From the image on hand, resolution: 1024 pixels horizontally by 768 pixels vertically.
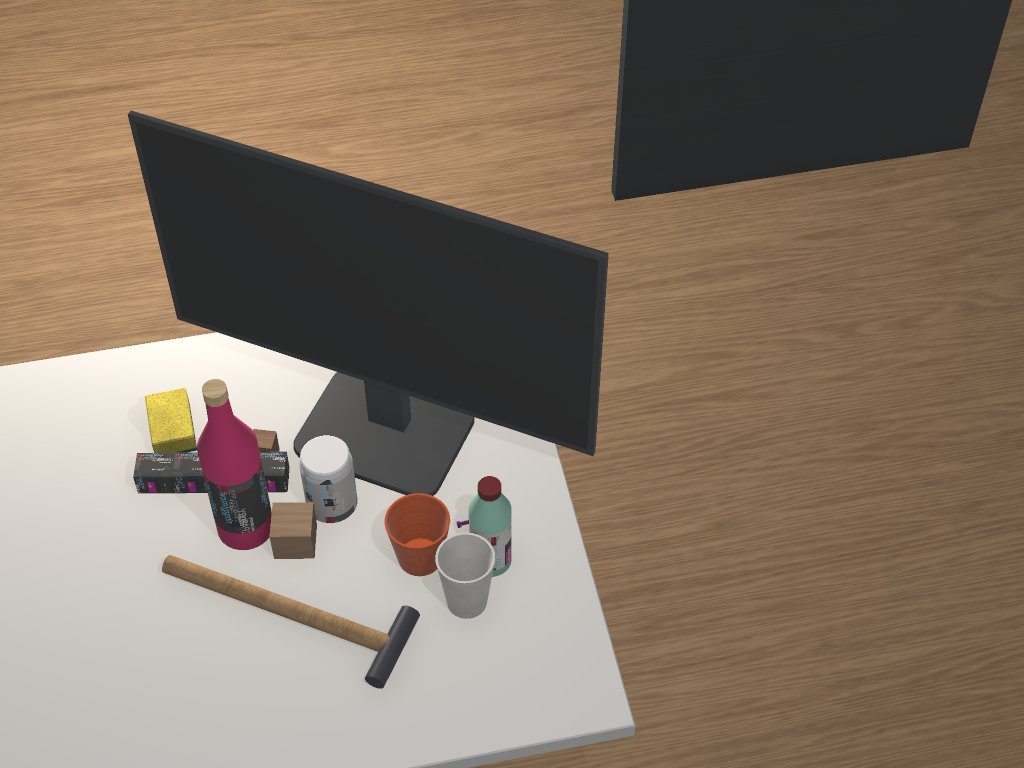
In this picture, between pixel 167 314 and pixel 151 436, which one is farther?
pixel 167 314

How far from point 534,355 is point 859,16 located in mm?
1494

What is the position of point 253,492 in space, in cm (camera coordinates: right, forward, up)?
(-33.2, 213.3, -13.9)

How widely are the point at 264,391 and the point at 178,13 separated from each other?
1.772 metres

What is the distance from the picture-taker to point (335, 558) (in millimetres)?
2211

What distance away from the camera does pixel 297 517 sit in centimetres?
218.6

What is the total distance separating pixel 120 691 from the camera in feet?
6.853

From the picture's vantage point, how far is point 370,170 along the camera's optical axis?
3.548 m

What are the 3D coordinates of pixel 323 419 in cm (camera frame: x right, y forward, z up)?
(-26.6, 234.2, -5.0)

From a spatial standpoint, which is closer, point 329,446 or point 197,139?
point 197,139

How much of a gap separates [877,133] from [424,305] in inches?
67.86

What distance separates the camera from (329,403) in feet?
7.740

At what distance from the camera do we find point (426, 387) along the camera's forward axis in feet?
7.231

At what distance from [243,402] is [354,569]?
1.081 ft

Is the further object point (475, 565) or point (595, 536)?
point (595, 536)

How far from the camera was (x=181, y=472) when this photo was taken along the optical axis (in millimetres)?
2248

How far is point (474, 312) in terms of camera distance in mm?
2042

